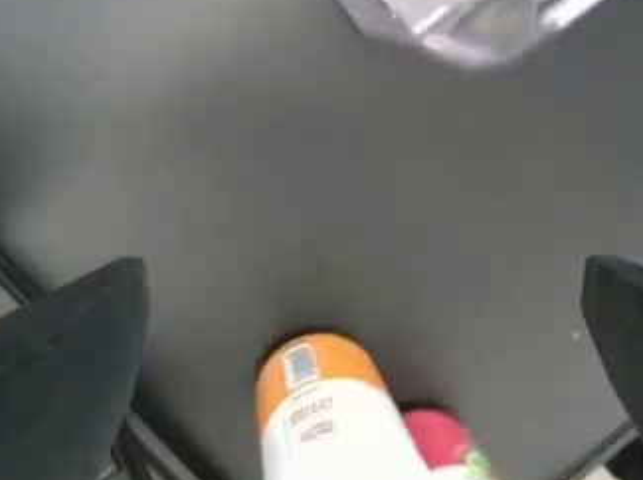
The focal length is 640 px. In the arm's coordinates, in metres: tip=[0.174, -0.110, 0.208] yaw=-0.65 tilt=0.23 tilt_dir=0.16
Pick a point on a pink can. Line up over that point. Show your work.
Pink can: at (459, 463)
Where the gripper would land: (258, 133)
Error right in the image ~ 0.090 m
Error up in the image ~ -0.156 m
Image right, in the arm's axes = (cos(yaw), sin(yaw)) = (cos(-0.65), sin(-0.65)) = (0.796, -0.605)
Image up, in the arm's axes = (-sin(yaw), cos(yaw)) = (0.605, 0.796)
Move = error right * image right + error up * image up = 0.090 * (0.796, -0.605) + (-0.156) * (0.605, 0.796) = (-0.023, -0.179) m
Target = tip + move = (0.174, -0.110) + (-0.023, -0.179) = (0.151, -0.289) m
Distance to move = sqrt((-0.023)**2 + (-0.179)**2) = 0.180 m
Lined up to begin with (within 0.02 m)? 0.180 >= 0.02, so no
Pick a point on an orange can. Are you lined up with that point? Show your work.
Orange can: at (311, 405)
Where the gripper would land: (258, 133)
Error right in the image ~ 0.014 m
Error up in the image ~ -0.110 m
Image right, in the arm's axes = (cos(yaw), sin(yaw)) = (cos(-0.65), sin(-0.65)) = (0.796, -0.605)
Image up, in the arm's axes = (-sin(yaw), cos(yaw)) = (0.605, 0.796)
Move = error right * image right + error up * image up = 0.014 * (0.796, -0.605) + (-0.110) * (0.605, 0.796) = (-0.055, -0.096) m
Target = tip + move = (0.174, -0.110) + (-0.055, -0.096) = (0.119, -0.206) m
Distance to move = sqrt((-0.055)**2 + (-0.096)**2) = 0.111 m
Lined up (within 0.02 m)? 0.111 >= 0.02, so no
